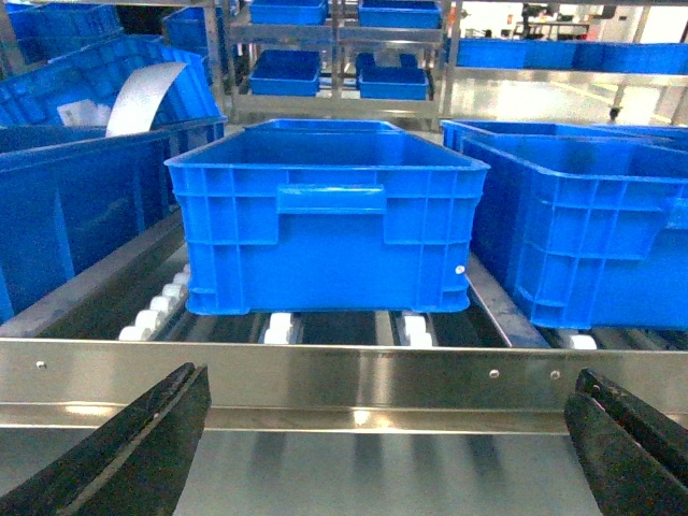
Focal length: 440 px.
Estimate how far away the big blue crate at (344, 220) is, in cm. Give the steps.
Real span ~ 28.8 cm
Endpoints: (183, 222), (470, 219)
Apparent span = sqrt((470 - 183)**2 + (222 - 219)**2) = 287 px
Distance = focal length * real span / apparent span = 440 * 28.8 / 287 = 44.2 cm
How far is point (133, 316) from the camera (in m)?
0.527
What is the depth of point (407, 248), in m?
0.450
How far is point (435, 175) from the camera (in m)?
0.419
